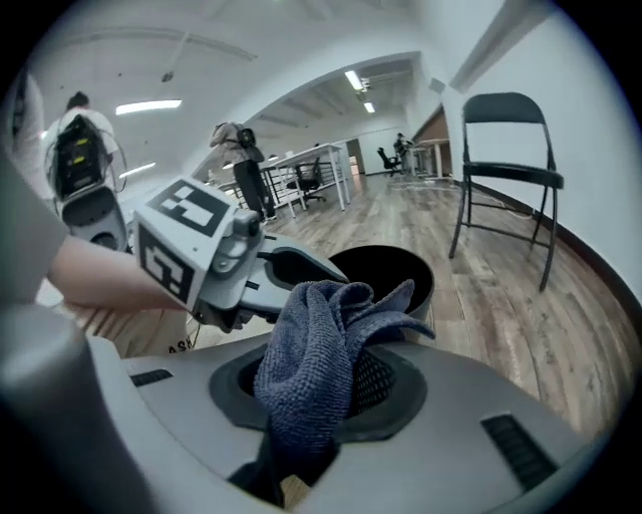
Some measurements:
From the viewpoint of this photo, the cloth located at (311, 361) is 6 centimetres away.
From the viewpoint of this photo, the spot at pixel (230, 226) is 11 centimetres away.
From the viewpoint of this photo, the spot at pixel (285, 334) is 7 centimetres away.
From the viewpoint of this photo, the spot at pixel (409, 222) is 104 centimetres away.
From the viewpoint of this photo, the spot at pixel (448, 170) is 245 centimetres away.
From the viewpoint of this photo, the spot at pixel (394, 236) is 90 centimetres away.
